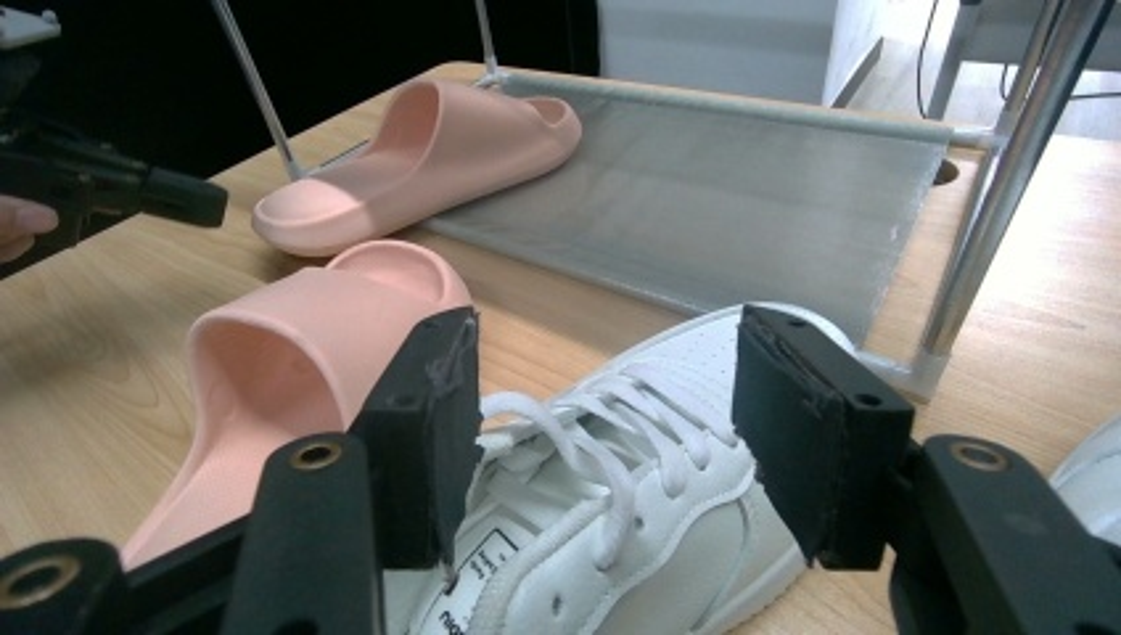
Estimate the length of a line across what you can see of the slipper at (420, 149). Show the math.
Physical span ≈ 23.9 cm
Edge pixels: (254, 214), (552, 98)
Span in the image = sqrt((552 - 254)^2 + (214 - 98)^2) = 320 px
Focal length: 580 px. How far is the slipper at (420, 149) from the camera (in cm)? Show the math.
Distance from the camera = focal length * physical span / span in the image = 580 * 23.9 / 320 = 43.3 cm
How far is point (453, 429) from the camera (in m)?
0.082
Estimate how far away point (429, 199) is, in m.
0.403
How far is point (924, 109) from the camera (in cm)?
171.5
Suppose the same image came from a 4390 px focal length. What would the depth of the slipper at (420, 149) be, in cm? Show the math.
Distance from the camera = focal length * physical span / span in the image = 4390 * 23.9 / 320 = 327.9 cm
